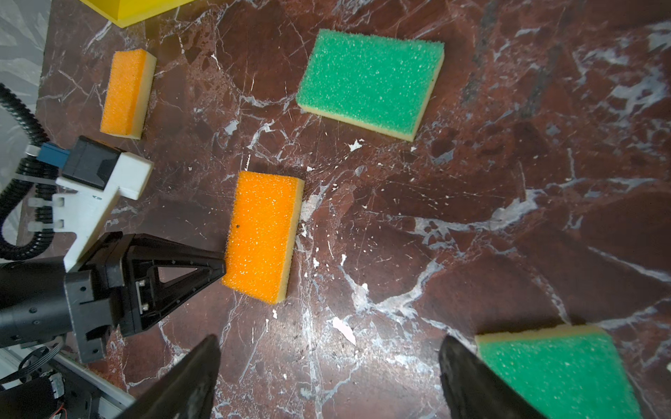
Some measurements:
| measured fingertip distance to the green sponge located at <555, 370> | 152 mm |
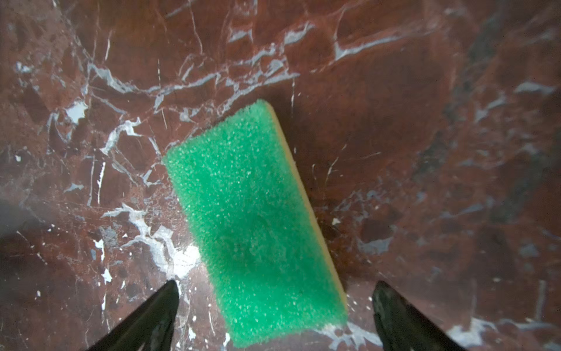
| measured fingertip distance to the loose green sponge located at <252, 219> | 34 mm |
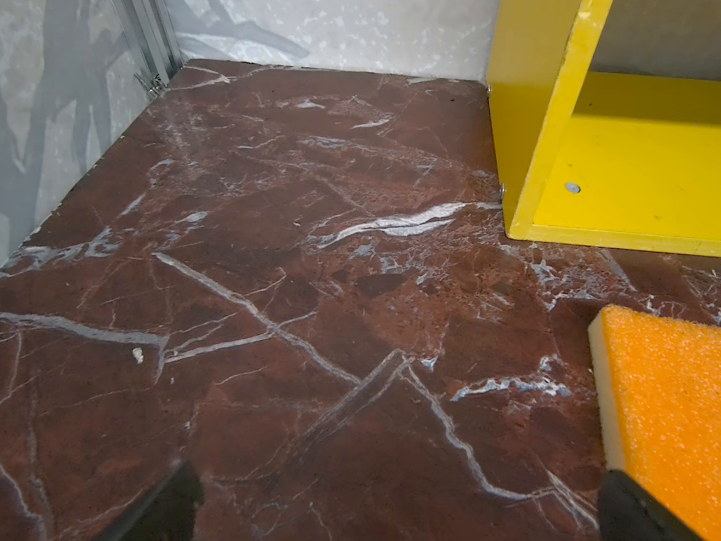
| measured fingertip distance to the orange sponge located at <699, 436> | 135 mm |
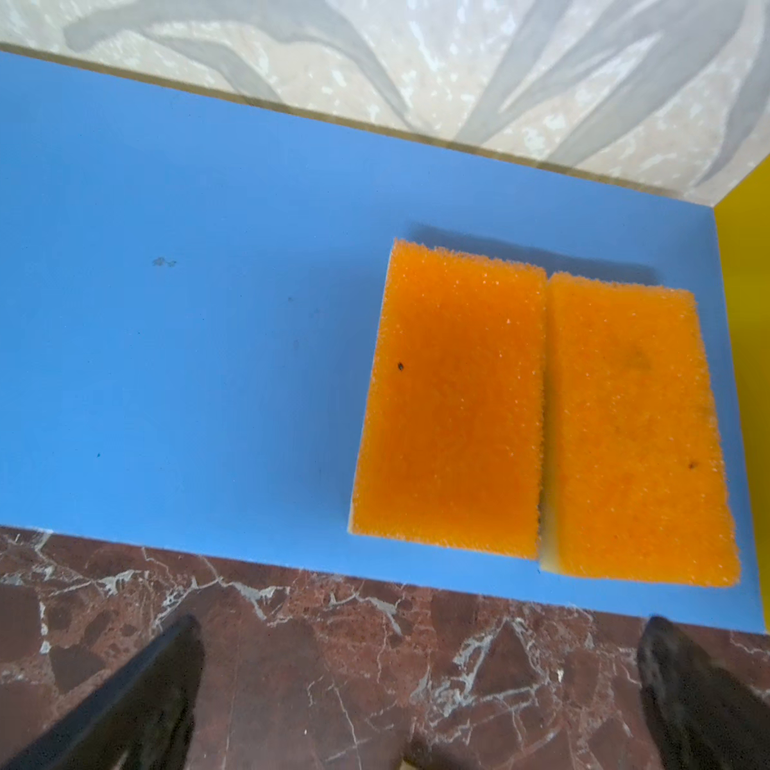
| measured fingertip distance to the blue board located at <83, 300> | 186 mm |
